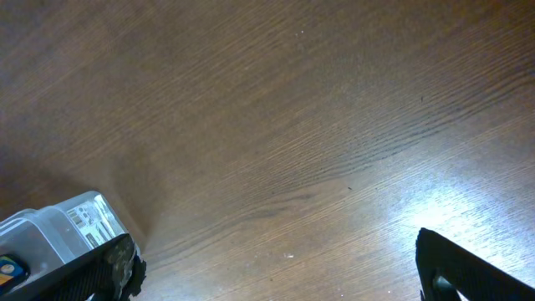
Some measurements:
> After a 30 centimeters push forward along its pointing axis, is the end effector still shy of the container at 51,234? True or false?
false
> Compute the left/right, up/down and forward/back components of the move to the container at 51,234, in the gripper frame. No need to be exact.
21 centimeters left, 12 centimeters down, 13 centimeters forward
